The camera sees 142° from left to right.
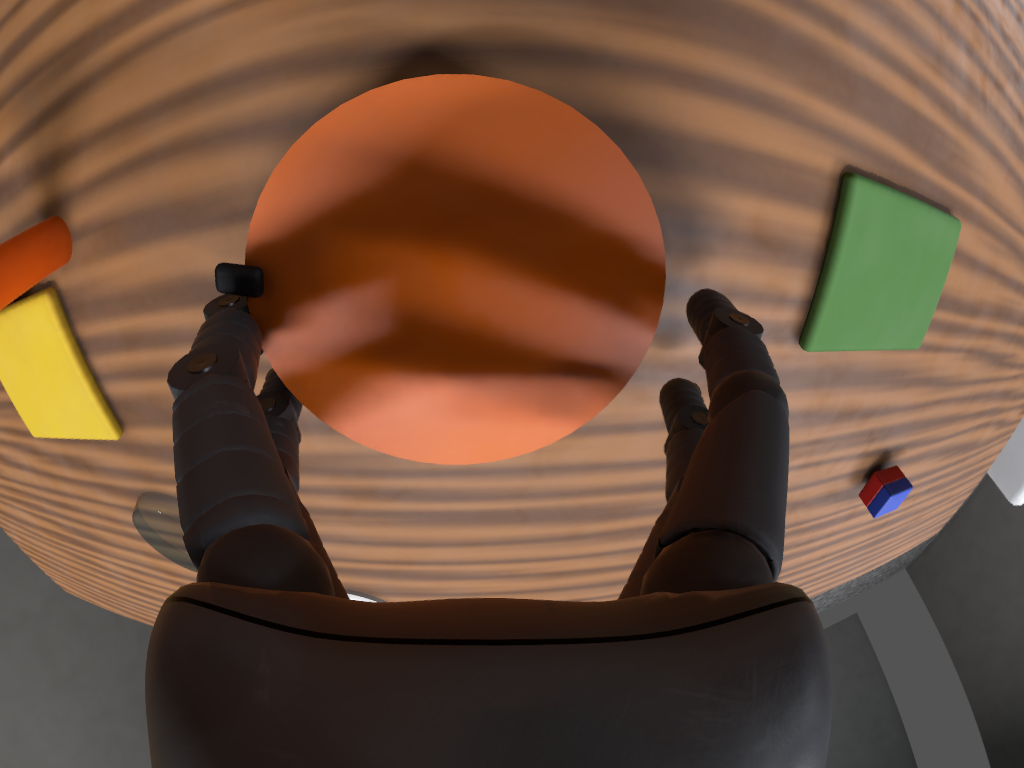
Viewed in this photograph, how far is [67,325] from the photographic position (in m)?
0.12

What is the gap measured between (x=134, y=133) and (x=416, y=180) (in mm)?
136

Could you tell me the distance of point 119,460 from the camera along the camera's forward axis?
7.29 inches

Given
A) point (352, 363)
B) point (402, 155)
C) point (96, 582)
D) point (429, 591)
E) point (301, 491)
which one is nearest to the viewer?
point (402, 155)

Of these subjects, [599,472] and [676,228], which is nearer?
[676,228]

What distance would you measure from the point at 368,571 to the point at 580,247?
0.864ft

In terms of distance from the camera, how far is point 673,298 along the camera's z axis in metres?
0.15

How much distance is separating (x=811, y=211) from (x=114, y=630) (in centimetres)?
397.5

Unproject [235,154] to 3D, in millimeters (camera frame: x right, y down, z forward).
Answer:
(-97, -80, 106)

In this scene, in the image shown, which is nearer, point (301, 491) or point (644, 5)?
point (644, 5)

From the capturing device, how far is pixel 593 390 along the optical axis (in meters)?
0.12

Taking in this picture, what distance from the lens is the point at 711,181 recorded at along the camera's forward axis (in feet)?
0.42

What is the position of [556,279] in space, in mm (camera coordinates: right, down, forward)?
(11, -25, 95)

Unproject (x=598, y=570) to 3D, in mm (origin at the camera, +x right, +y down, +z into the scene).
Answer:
(64, 138, 280)

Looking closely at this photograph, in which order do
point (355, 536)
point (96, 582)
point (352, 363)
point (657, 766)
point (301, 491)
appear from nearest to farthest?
point (657, 766) → point (352, 363) → point (301, 491) → point (355, 536) → point (96, 582)

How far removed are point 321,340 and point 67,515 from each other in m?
0.44

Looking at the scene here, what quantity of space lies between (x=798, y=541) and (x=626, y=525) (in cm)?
22.0

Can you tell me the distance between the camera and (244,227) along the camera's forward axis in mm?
123

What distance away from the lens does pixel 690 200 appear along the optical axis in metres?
0.13

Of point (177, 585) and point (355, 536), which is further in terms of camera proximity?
point (177, 585)

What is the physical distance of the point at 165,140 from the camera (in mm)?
96

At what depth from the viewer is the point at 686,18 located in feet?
0.30

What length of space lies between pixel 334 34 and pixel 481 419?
0.13 m
